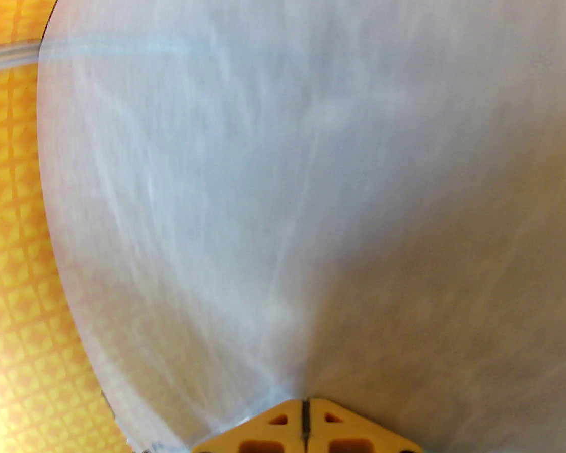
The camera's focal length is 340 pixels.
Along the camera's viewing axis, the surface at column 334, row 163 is 7 centimetres out.
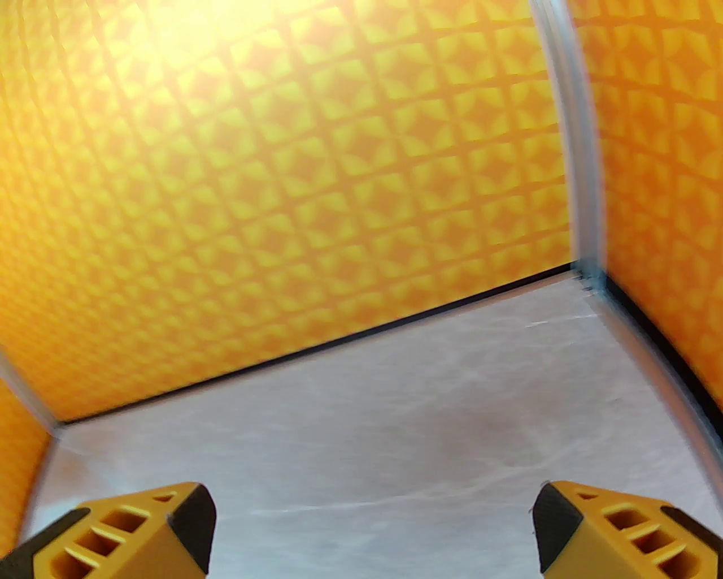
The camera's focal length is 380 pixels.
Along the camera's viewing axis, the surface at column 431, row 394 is 42 centimetres out.
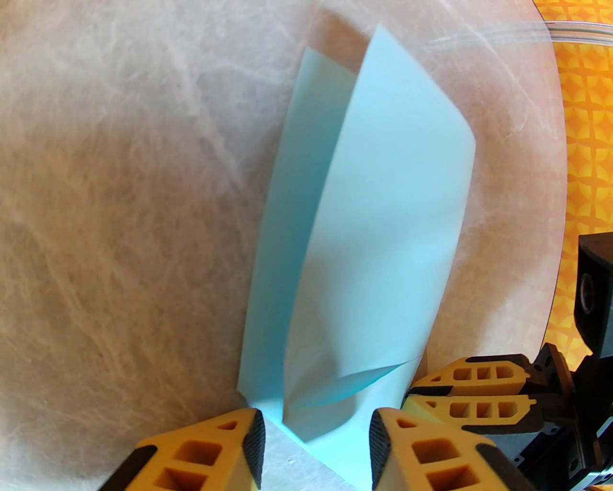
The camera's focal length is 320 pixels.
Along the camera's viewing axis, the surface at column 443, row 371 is 15 centimetres out.
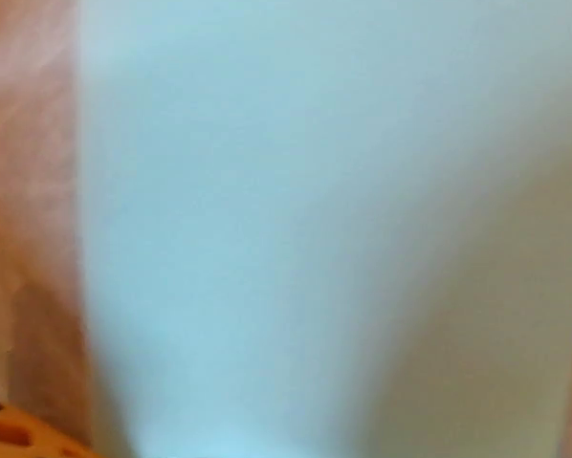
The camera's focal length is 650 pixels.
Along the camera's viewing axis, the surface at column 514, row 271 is 9 centimetres out.
